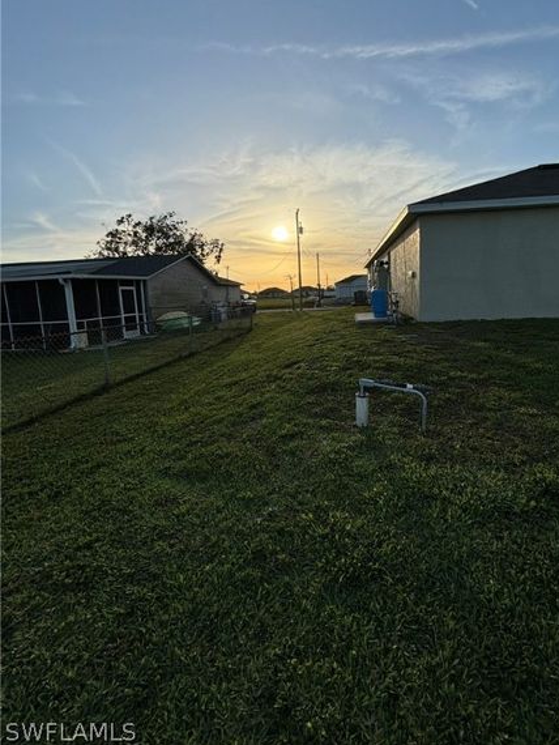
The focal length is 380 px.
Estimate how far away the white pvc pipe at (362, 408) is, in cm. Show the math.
Endpoints: (362, 394), (362, 428)
Actual size ≈ 34.2 cm
Size in pixels = 428 - 394 = 34 px
Depth = focal length · actual size / size in pixels = 380 · 34.2 / 34 = 382.2 cm
